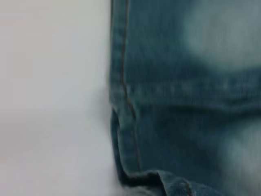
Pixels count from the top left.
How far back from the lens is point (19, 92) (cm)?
26.7 centimeters or so.
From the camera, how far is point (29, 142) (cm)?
Estimated at 25.1 centimeters.
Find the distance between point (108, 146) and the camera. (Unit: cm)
Looks like 24.6 centimeters.
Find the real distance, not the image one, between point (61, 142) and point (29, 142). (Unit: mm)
Close to 31 millimeters.
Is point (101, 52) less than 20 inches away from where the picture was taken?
Yes
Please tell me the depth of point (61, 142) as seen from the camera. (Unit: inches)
Roughly 9.8 inches.
